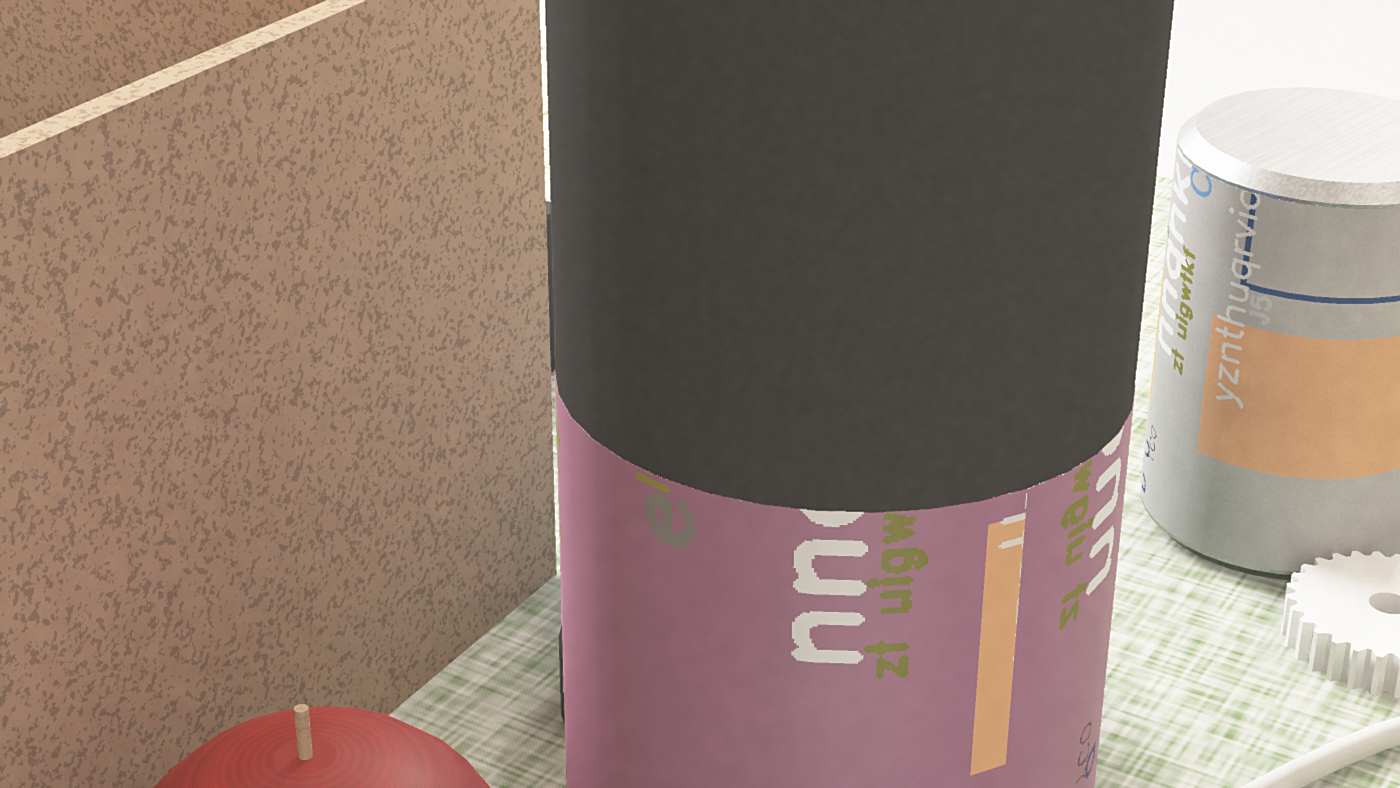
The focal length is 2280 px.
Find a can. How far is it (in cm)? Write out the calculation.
Location: (1280, 333)
Opposite edges: (1270, 88), (1270, 577)
Apparent span = 577 − 88 = 489 px
Physical span ≈ 12.6 cm
Depth = focal length × physical span ÷ apparent span = 2280 × 12.6 ÷ 489 = 58.7 cm
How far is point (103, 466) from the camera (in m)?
0.42
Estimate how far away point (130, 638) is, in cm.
44.3
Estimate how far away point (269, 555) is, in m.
0.48
